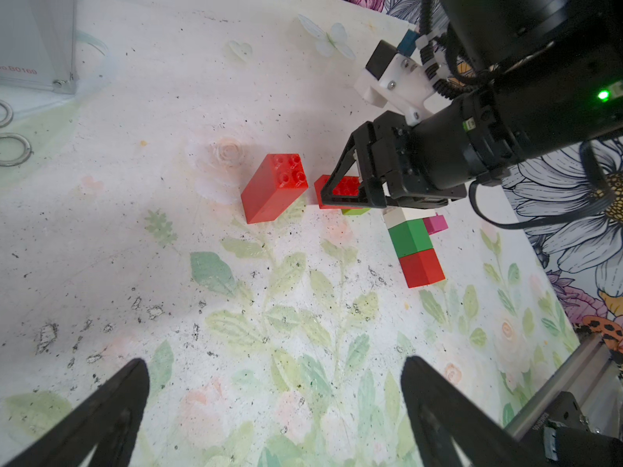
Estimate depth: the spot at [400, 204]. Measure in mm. Looking through the camera, the spot at [400, 204] is about 235 millimetres away.
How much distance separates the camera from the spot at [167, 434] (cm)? In this image, the depth of the spot at [167, 434] is roughly 18.5 centimetres.
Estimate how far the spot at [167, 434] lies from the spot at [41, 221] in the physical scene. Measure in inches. The straight-line distance between the spot at [41, 221] and the spot at [167, 434] is 7.1 inches.
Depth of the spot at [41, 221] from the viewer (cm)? The depth of the spot at [41, 221] is 17.9 centimetres.
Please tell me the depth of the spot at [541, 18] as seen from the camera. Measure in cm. The estimated depth of the spot at [541, 18] from the camera is 14.6 centimetres.
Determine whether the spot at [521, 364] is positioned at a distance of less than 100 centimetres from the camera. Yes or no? Yes
